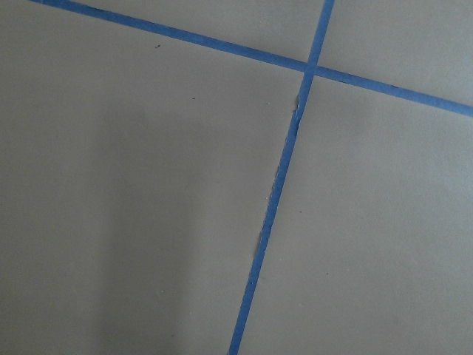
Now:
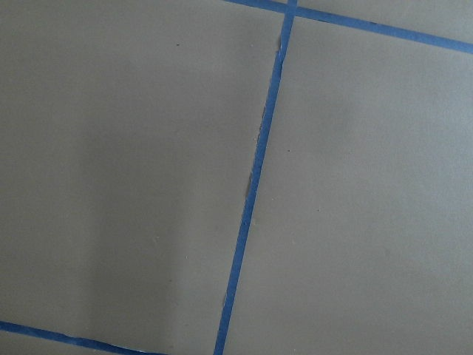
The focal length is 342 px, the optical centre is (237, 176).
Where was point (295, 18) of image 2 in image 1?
[315, 77]
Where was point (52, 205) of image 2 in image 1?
[56, 254]
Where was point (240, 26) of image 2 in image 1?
[258, 83]
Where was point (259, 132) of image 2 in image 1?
[271, 191]
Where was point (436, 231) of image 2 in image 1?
[446, 302]
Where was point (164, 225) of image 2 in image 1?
[169, 280]
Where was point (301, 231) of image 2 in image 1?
[309, 294]
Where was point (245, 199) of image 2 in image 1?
[253, 258]
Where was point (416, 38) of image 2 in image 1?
[438, 104]
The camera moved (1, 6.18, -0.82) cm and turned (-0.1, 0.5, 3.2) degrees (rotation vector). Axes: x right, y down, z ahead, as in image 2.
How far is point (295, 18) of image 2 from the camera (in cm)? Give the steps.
In image 1: (315, 77)
Lens distortion: small
With the camera's turn undone = (315, 77) rotated by (0.1, -0.5, -3.2) degrees = (306, 72)
Parallax in y = 72 - 18 = 54 px
Pixels from centre = 72 - 176 = -104 px
Depth = (focal length * move down - pixels from centre * move ahead) / parallax = (342 * 6.18 - (-104) * (-0.82)) / 54 = (2113.56 - 85.28) / 54 = 2028.28 / 54 = 37.6 cm
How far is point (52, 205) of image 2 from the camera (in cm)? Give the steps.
In image 1: (56, 254)
Lens distortion: small
With the camera's turn undone = (56, 254) rotated by (0.1, -0.5, -3.2) degrees = (57, 264)
Parallax in y = 264 - 205 = 59 px
Pixels from centre = 264 - 176 = 88 px
Depth = (focal length * move down - pixels from centre * move ahead) / parallax = (342 * 6.18 - 88 * (-0.82)) / 59 = (2113.56 - (-72.16)) / 59 = 2185.72 / 59 = 37.0 cm
